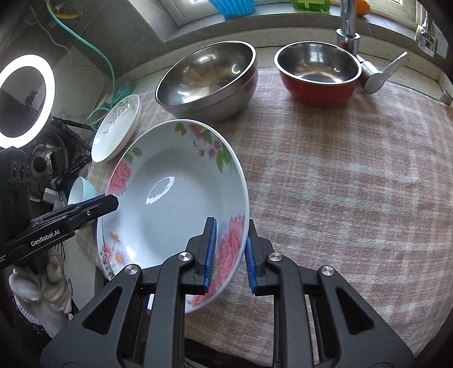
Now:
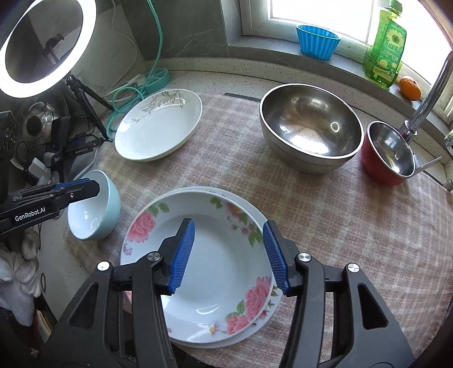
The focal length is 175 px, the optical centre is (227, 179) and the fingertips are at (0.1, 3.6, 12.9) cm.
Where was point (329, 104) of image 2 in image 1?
[218, 51]
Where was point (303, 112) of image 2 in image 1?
[202, 73]
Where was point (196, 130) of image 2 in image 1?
[140, 123]
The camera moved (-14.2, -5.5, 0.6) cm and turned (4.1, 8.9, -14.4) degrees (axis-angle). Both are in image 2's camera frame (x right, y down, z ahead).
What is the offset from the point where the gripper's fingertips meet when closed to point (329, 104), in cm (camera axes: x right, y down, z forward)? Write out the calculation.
Match in image 1: (218, 51)
Lens distortion: too large to triangulate
Depth by eye ~ 21.4 cm
Right of the camera ~ 15.6 cm
Down from the camera ~ -11.4 cm
From the fingertips = (right, down, depth) - fingertips = (15.6, -11.4, 21.4) - (0.1, 3.6, 12.9) = (15.5, -15.0, 8.5) cm
If I closed now, would that point be between the fingertips? no
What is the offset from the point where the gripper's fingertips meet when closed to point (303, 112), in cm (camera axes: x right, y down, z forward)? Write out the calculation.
Match in image 1: (202, 73)
Lens distortion: too large to triangulate
Depth by eye ~ 23.0 cm
Right of the camera ~ 11.4 cm
Down from the camera ~ -10.0 cm
From the fingertips = (right, down, depth) - fingertips = (11.4, -10.0, 23.0) - (0.1, 3.6, 12.9) = (11.3, -13.6, 10.1) cm
If I closed now, would that point be between the fingertips? no
